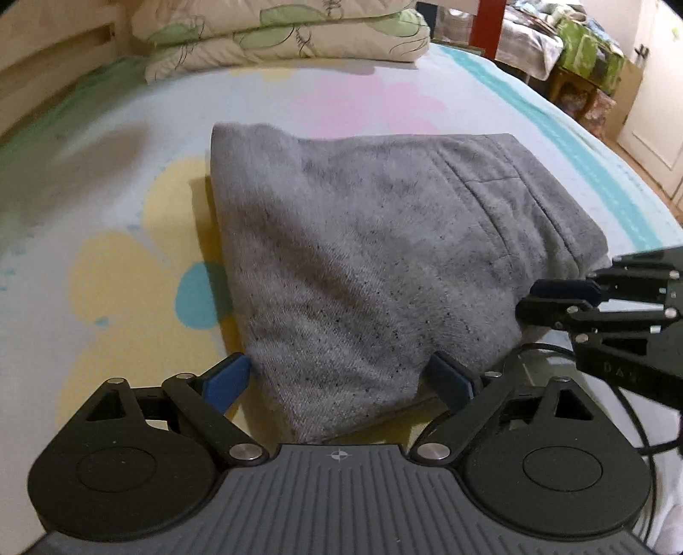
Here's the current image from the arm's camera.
[request] Work out how far the pants at pixel (x=367, y=255) is from the bed sheet at pixel (x=106, y=213). Use cm.
[reply] Approximately 23.9 cm
[request] Work out how far the spot at pixel (x=510, y=303) is from the spot at pixel (x=105, y=316). Use cm.
[reply] Approximately 25.6 cm
[request] Work out how far the spot at pixel (x=247, y=327) is from the spot at pixel (x=132, y=141). Use cm.
[reply] Approximately 34.7 cm
[request] Work out how far the spot at pixel (x=310, y=457) is from the spot at pixel (x=100, y=376). Use cm.
[reply] Approximately 15.6 cm
[request] Which is the more faraway one, the bed sheet at pixel (x=106, y=213) or the pants at pixel (x=367, y=255)?
[reply] The bed sheet
